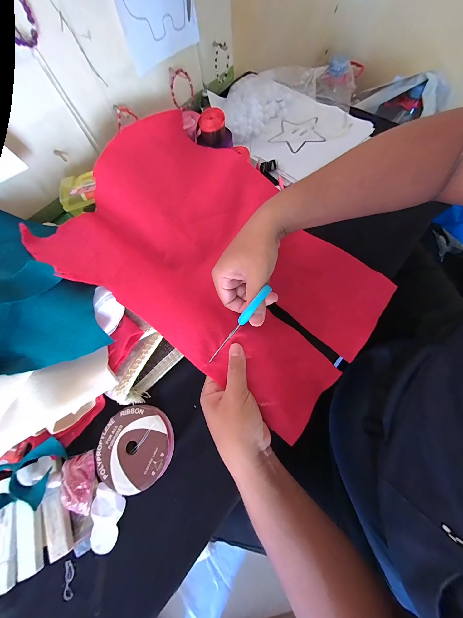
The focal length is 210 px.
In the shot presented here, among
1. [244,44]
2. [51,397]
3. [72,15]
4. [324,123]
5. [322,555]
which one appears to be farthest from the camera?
[244,44]

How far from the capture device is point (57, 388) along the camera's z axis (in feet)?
0.869

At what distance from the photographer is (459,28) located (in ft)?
1.991

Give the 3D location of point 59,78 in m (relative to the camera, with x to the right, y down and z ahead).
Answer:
(-0.253, -0.338, 0.314)

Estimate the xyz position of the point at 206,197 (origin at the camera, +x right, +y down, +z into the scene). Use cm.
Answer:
(-4.2, -18.6, 35.9)

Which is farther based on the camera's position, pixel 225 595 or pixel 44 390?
pixel 225 595

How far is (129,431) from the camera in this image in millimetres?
285

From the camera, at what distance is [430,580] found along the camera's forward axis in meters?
0.158

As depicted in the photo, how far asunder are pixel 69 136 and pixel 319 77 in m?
0.529

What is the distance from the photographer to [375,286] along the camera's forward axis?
33.5 cm

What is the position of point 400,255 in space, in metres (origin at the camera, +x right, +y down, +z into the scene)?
(0.389, -0.124, 0.492)

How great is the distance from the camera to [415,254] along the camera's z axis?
48.7 cm

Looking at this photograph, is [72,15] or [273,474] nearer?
[273,474]

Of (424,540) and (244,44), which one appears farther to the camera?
(244,44)

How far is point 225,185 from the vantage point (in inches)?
14.03

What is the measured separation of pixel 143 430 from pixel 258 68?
1.169 m

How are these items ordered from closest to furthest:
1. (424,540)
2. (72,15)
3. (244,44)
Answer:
1. (424,540)
2. (72,15)
3. (244,44)

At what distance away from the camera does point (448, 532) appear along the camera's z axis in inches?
6.35

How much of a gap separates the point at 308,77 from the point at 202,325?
0.610 m

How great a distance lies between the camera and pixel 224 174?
1.175ft

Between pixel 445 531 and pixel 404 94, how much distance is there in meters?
0.910

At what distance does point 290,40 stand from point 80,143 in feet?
2.642

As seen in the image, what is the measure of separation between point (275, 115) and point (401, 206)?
37.7cm
